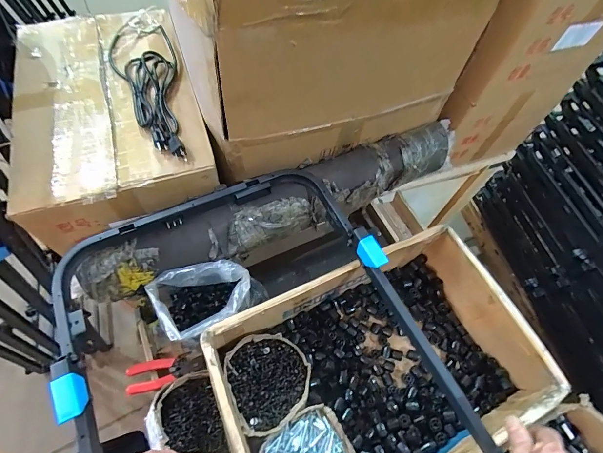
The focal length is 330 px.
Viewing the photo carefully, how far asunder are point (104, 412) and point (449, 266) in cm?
129.1

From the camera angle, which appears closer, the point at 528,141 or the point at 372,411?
the point at 372,411

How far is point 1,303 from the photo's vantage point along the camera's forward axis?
0.772 metres

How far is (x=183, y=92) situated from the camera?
70.5cm

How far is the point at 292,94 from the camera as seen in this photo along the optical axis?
0.622 meters

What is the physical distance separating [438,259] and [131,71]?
0.803m

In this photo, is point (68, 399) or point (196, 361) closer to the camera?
point (68, 399)

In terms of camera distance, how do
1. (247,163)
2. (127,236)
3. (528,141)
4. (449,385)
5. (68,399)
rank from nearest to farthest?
(68,399) < (449,385) < (127,236) < (247,163) < (528,141)

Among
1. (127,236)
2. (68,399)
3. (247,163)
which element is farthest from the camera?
(247,163)

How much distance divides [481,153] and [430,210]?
32.8 centimetres

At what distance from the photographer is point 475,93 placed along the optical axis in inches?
28.49

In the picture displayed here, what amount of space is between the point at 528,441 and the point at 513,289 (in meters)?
1.266

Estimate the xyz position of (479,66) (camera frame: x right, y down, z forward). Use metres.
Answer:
(0.364, -0.327, 0.682)

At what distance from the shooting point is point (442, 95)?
0.742 metres

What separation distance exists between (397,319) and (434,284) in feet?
0.372

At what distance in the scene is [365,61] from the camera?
58.0 cm

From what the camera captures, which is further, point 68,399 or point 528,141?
point 528,141

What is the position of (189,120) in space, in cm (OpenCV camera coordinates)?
(-23.7, -22.2, 70.1)

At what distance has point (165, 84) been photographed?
2.348ft

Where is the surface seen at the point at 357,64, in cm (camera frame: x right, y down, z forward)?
(9.8, -28.3, 58.4)

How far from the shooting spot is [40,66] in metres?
0.746

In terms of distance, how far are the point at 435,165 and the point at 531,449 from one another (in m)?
0.602

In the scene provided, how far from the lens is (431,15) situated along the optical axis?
52.9 cm
